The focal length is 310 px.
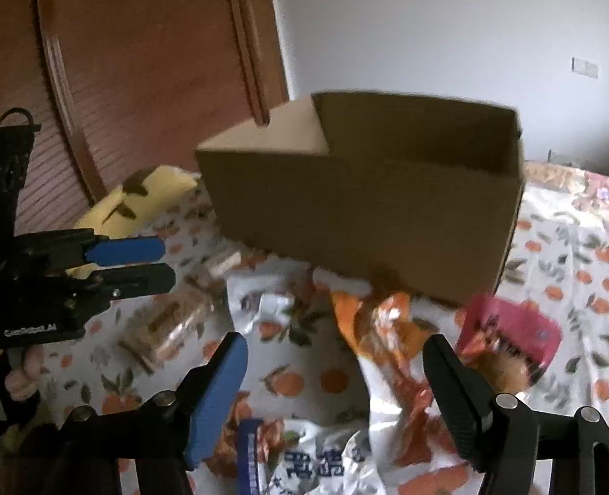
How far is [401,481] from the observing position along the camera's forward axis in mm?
123

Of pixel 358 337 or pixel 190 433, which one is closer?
pixel 190 433

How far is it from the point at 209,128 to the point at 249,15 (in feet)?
1.590

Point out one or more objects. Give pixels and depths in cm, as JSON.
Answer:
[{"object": "orange packet", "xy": [383, 331], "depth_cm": 20.9}, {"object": "cardboard box", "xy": [368, 220], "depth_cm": 23.2}, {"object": "pink packet", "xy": [514, 331], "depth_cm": 16.9}]

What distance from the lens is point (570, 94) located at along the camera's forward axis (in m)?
1.086

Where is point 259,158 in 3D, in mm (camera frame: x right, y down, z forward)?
(-39, -75, 254)

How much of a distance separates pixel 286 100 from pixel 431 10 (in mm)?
1187

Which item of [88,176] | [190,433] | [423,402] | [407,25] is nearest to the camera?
[190,433]

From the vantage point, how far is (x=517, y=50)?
1.139 m

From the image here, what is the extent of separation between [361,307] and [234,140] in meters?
0.241

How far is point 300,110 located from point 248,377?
0.368 m

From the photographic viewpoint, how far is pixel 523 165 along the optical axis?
0.163 meters

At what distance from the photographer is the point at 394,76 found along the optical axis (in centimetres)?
165.7

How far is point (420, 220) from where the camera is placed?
0.205 m

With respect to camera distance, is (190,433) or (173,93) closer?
(190,433)

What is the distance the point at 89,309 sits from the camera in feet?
0.432

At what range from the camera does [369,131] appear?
0.426 metres

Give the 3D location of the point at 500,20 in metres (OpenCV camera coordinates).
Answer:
(1.014, -1.255, 1.085)
